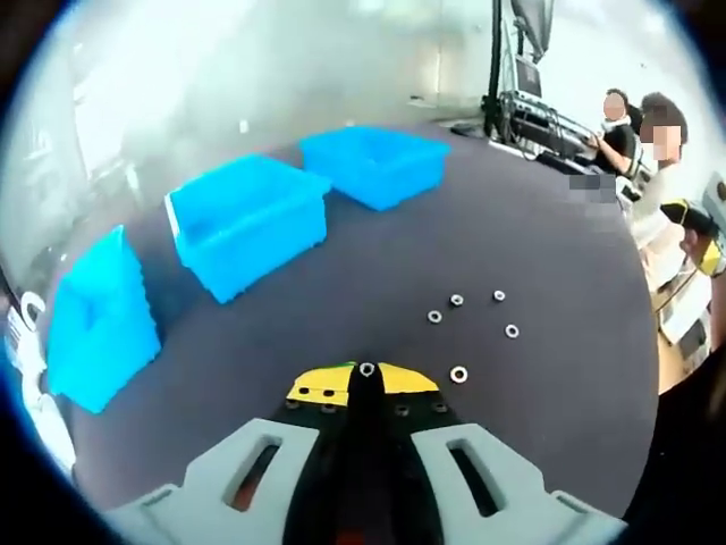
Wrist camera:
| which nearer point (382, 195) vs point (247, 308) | point (247, 308) |
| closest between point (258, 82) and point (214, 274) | point (214, 274) |
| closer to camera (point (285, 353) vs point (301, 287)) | point (285, 353) |
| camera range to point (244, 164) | 23.4 cm |
